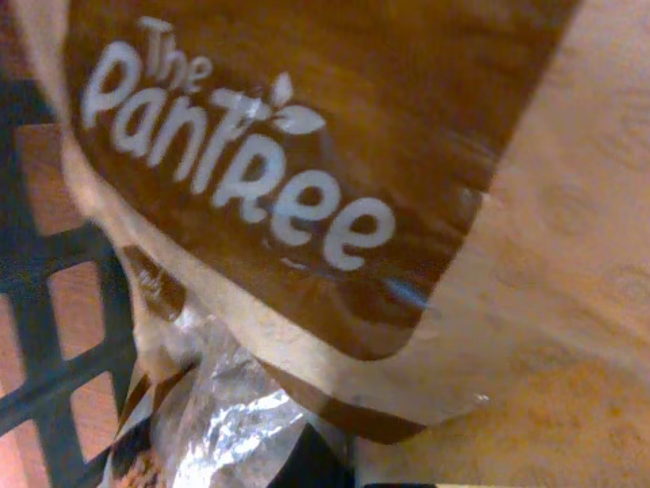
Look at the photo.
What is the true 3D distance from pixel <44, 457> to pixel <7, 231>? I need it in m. 0.073 meters
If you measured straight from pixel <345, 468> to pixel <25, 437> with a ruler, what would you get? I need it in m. 0.119 meters
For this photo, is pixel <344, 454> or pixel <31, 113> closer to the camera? pixel <344, 454>
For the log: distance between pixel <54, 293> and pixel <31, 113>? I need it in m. 0.049 meters
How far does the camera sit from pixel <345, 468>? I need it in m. 0.062 meters
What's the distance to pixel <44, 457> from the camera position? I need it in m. 0.141 meters
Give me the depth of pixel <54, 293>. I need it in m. 0.130 meters
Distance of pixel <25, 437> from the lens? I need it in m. 0.134 meters
